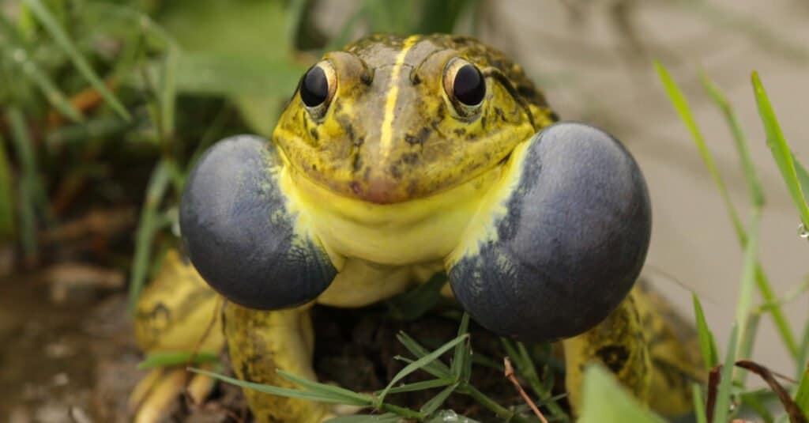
[request] If I'm looking through this camera, how far away is the green leaf near (x=284, y=390)?
A) 23.5 centimeters B) 4.9 centimeters C) 10.8 centimeters
[reply] A
[request] Given pixel (x=289, y=210) and the blade of grass near (x=730, y=207), return the one farther from the camera.
A) pixel (x=289, y=210) B) the blade of grass near (x=730, y=207)
[reply] B
[request] From this vantage point, how far off is pixel (x=258, y=241)?
A) 23.1 centimeters B) 46.9 centimeters
[reply] A
[request] How distant is the blade of grass near (x=730, y=207) from the green leaf near (x=284, y=390)?
A) 17.6 centimeters B) 7.7 centimeters C) 5.1 centimeters D) 11.6 centimeters
[reply] D
